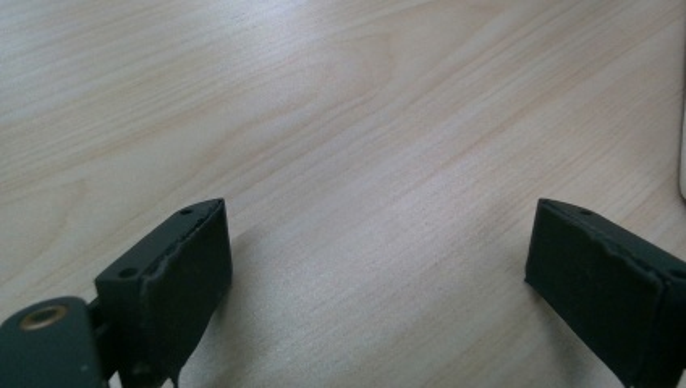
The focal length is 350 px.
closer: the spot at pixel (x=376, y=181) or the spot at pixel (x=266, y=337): spot at pixel (x=266, y=337)
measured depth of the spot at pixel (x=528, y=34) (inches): 6.4
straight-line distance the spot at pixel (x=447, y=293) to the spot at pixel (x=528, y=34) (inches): 5.1
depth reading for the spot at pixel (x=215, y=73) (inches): 5.8
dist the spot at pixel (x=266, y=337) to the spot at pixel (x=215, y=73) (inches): 4.2
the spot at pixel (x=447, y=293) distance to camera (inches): 4.3
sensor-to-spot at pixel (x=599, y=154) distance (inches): 5.2
